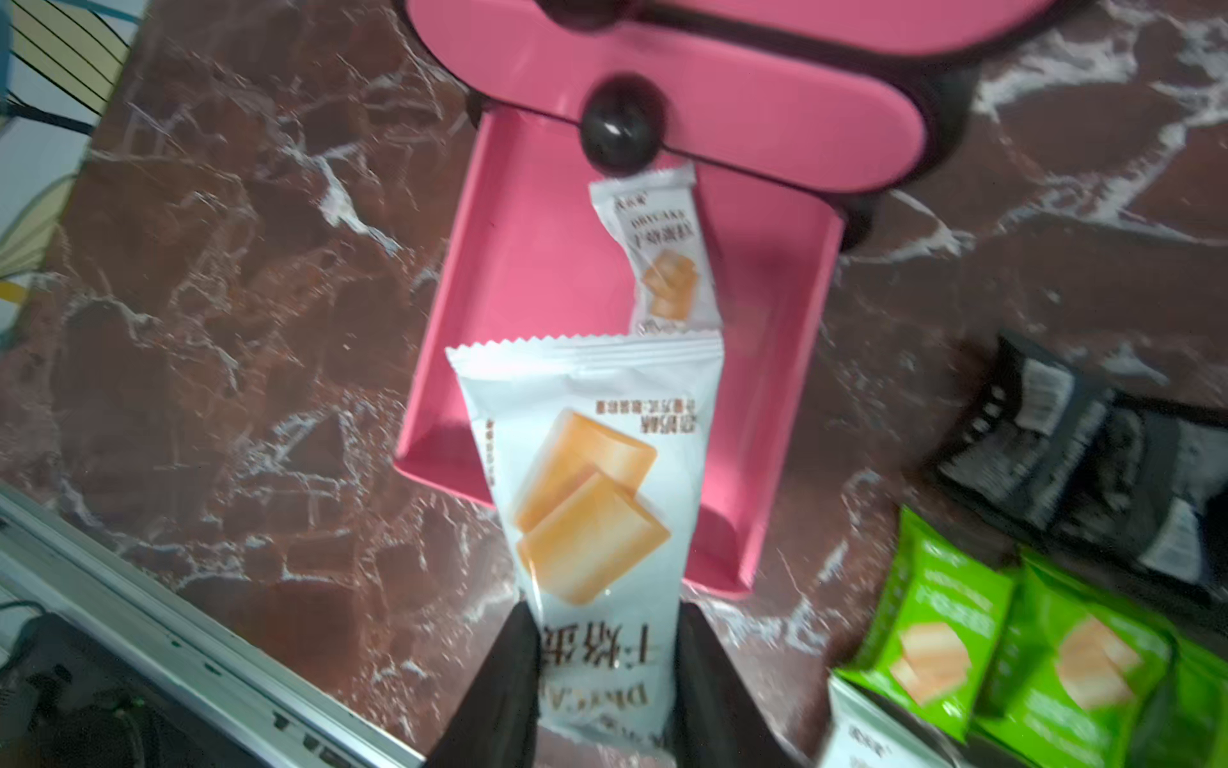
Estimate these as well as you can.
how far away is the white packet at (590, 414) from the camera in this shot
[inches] ~3.4 in
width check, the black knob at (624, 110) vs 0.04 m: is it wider No
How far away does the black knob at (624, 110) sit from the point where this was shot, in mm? ~138 mm
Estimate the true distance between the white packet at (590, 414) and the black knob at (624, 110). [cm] ~10.2 cm
